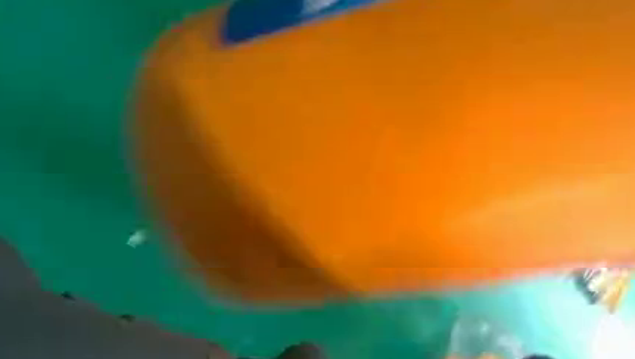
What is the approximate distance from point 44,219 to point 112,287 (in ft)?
0.12

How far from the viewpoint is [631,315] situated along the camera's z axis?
1.603 ft

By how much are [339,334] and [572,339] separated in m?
0.23

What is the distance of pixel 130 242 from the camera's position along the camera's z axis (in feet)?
0.76

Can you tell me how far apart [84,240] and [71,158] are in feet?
0.10

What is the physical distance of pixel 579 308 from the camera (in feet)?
1.42

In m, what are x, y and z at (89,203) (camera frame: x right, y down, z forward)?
(-0.073, 0.008, 0.220)

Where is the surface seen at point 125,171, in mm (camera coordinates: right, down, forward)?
(-62, -2, 224)

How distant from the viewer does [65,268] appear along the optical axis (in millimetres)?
224

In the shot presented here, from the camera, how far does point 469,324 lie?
362mm

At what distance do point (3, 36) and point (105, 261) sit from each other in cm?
7.9

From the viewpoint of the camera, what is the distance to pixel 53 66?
202 millimetres

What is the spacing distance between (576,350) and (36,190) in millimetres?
394

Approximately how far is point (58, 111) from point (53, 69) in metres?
0.01

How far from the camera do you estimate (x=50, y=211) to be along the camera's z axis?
0.705 ft

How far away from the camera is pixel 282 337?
11.25 inches

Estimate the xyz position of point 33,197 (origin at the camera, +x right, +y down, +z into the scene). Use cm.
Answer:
(-8.7, 0.6, 21.1)

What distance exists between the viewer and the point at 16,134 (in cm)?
20.3
